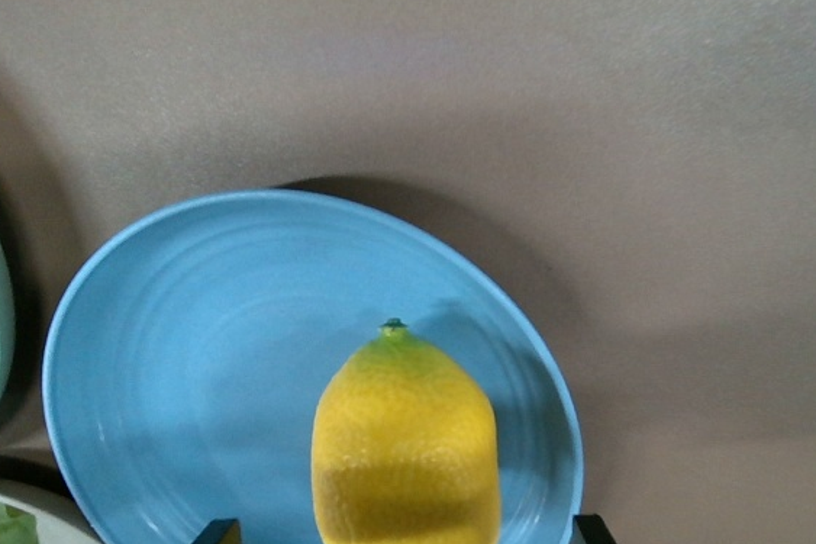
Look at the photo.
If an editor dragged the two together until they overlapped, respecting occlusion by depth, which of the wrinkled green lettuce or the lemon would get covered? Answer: the wrinkled green lettuce
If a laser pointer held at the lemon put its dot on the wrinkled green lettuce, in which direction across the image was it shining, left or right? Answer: left
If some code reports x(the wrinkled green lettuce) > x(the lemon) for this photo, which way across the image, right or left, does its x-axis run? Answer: left
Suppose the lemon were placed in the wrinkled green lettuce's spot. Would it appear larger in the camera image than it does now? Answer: no
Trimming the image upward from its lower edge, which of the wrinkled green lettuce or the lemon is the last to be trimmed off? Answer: the lemon
